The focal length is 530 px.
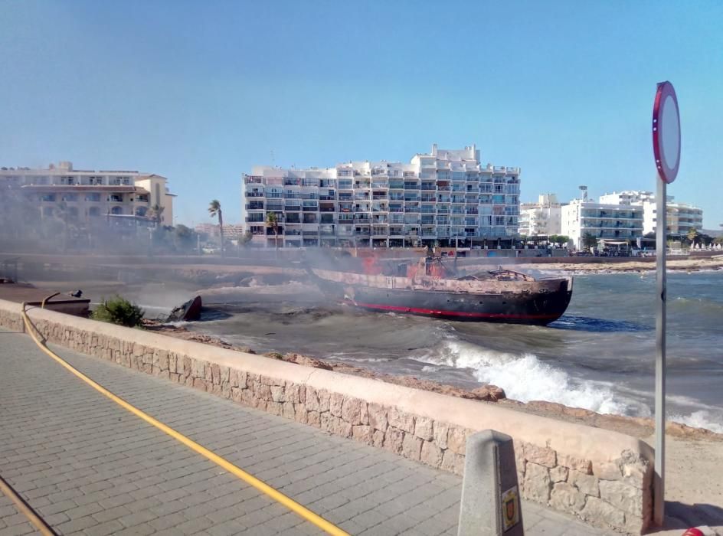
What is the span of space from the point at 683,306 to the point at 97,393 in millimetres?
37664

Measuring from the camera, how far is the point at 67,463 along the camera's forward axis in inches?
173

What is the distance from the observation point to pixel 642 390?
12805 mm

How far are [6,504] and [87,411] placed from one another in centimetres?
242

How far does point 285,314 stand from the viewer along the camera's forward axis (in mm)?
30469

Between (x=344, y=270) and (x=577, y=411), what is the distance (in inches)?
1336

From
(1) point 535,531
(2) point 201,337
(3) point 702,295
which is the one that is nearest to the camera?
(1) point 535,531

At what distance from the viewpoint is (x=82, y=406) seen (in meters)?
6.15

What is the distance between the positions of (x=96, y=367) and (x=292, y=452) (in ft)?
16.7

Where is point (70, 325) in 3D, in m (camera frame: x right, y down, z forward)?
(-5.41, 1.06, 9.81)

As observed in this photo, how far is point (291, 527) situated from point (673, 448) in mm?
4371

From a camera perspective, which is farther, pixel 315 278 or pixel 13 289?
pixel 315 278

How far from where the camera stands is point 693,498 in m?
3.93

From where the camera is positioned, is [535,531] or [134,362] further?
[134,362]

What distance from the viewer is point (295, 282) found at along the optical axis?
1966 inches

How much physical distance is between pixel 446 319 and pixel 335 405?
24.7 meters

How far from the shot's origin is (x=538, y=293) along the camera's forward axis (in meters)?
27.1

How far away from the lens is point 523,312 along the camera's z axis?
27.3m

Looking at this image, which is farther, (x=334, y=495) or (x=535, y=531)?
(x=334, y=495)

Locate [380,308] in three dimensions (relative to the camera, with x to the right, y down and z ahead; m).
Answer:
(1.14, 2.44, 32.03)

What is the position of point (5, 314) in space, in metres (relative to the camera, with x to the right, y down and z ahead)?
(-8.51, 1.11, 12.60)

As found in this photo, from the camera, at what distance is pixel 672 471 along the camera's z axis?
466cm

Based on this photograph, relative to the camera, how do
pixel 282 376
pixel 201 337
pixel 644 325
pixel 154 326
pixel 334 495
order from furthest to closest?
pixel 644 325
pixel 154 326
pixel 201 337
pixel 282 376
pixel 334 495
